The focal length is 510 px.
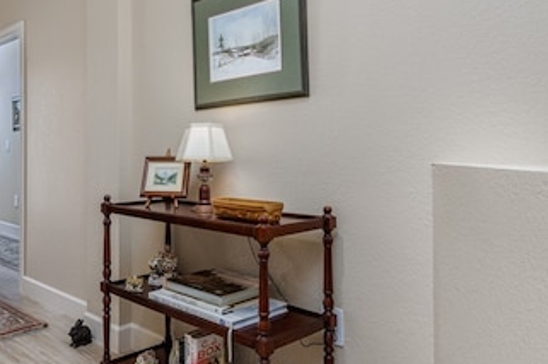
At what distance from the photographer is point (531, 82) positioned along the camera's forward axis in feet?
5.09

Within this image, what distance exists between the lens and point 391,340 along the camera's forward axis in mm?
1858

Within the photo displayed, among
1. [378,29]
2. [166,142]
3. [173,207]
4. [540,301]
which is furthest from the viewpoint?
[166,142]

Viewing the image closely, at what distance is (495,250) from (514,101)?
0.44m

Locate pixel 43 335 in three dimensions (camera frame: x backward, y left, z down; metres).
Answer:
(-2.91, 1.37, 0.91)

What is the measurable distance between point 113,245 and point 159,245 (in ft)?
0.94

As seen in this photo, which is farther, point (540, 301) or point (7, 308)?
point (7, 308)

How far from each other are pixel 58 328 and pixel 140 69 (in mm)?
1673

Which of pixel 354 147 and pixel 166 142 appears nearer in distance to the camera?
pixel 354 147

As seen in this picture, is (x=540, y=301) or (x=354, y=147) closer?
(x=540, y=301)

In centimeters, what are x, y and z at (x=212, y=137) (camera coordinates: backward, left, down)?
(-209, 26, -19)

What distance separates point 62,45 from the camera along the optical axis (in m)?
3.19

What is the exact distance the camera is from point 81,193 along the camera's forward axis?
3.14 meters

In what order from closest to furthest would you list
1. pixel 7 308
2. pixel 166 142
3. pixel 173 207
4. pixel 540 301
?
pixel 540 301
pixel 173 207
pixel 166 142
pixel 7 308

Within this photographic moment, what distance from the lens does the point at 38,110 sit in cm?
345

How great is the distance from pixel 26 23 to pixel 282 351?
9.80ft

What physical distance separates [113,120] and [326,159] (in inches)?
51.4

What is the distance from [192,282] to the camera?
206 cm

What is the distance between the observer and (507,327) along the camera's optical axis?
1.42 metres

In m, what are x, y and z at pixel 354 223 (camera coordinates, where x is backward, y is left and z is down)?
(-1.92, -0.27, 0.14)

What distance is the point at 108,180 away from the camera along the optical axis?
9.00 ft

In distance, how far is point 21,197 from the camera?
3.65m

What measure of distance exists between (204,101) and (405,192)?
1005 millimetres
